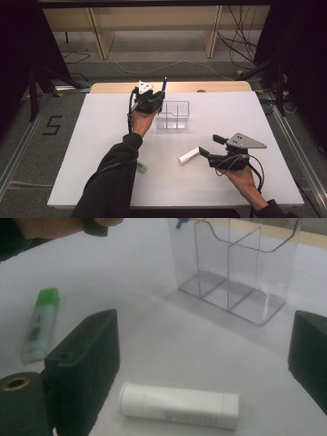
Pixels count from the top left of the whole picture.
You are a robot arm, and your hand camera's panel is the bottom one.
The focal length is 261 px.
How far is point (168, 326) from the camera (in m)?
0.29
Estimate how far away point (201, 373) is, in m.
0.23
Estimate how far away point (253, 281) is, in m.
0.25
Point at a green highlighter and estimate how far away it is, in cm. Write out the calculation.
Location: (40, 324)
Endpoints: (30, 323), (53, 329)
Apparent span = sqrt((53 - 30)^2 + (329 - 323)^2) = 24 px
Actual span ≈ 2.6 cm
Distance = focal length * actual span / apparent span = 261 * 2.6 / 24 = 28.3 cm
